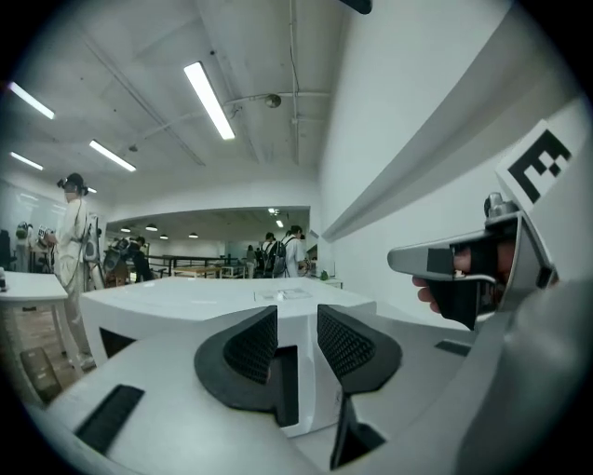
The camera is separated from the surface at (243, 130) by 6.7ft.
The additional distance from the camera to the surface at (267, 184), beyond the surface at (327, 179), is 3.1ft.
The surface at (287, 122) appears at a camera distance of 6.2ft.
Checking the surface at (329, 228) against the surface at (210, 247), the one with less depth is the surface at (329, 228).
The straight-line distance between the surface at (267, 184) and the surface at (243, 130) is 3.8ft.
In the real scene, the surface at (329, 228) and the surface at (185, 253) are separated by 16.1ft, point to point.
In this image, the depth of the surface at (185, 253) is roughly 13.7ft.
